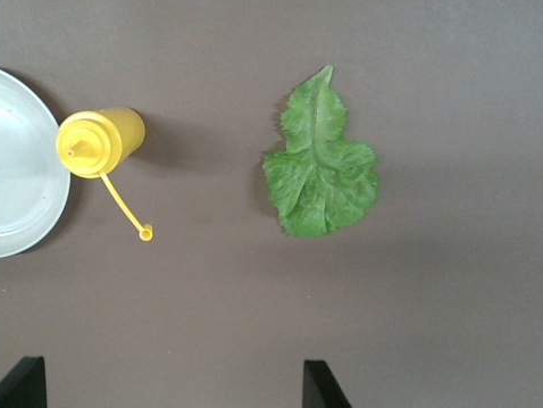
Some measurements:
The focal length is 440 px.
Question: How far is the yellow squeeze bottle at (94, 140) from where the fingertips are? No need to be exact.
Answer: Measured from the fingertips, the yellow squeeze bottle at (94, 140) is 0.18m away.

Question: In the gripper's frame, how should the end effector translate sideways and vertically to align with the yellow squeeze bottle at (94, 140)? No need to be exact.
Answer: The in-plane displacement from the gripper axis to the yellow squeeze bottle at (94, 140) amounts to 0.06m left and 0.09m up.

